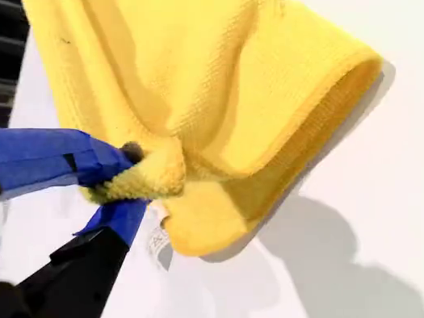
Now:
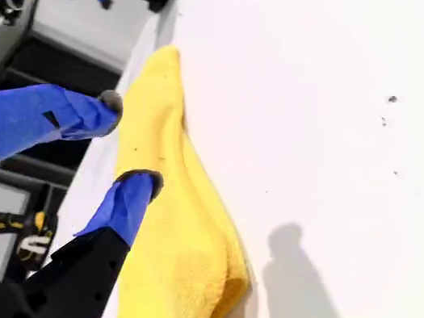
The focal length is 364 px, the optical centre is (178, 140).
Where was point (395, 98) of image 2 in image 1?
out of view
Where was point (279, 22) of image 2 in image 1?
out of view
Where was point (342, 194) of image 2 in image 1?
[419, 49]
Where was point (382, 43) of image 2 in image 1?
out of view
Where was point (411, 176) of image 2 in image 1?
out of view
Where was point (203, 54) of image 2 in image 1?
out of view
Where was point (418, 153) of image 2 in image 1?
out of view
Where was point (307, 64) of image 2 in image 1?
out of view
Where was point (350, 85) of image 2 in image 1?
out of view
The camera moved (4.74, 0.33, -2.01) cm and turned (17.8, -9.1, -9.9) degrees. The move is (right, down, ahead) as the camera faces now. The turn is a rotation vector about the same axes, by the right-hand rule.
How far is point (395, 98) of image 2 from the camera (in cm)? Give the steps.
Same point in image 1: out of view, so can't triangulate
Depth ~ 13.6 cm
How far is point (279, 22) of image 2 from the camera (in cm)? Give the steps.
Same point in image 1: out of view, so can't triangulate
Depth ~ 24.3 cm
